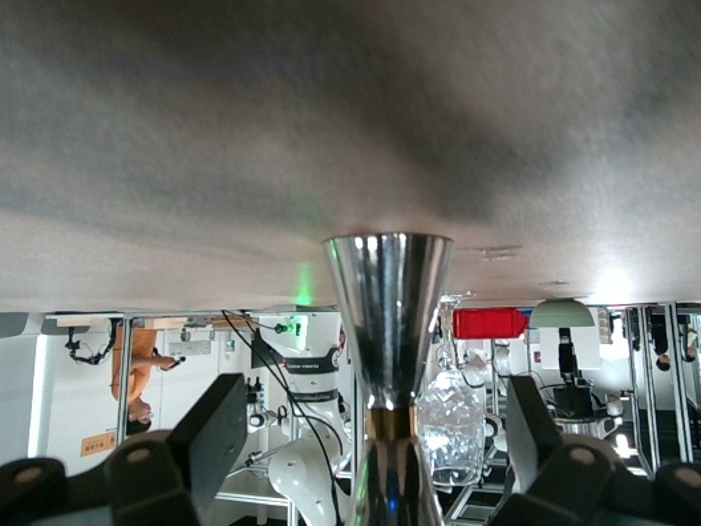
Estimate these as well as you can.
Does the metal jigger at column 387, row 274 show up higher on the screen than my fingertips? yes
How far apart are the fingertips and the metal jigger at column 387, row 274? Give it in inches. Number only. 2.0
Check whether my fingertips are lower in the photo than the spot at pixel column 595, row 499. no
